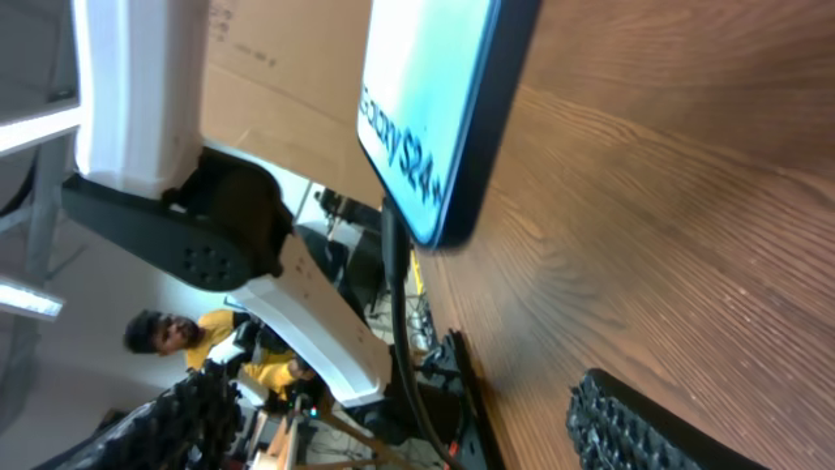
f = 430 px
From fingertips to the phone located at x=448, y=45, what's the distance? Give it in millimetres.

71mm.

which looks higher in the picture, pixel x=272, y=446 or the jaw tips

The jaw tips.

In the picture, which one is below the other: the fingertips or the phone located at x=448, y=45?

The fingertips.

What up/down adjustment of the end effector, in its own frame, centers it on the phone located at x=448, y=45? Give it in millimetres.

70mm up.

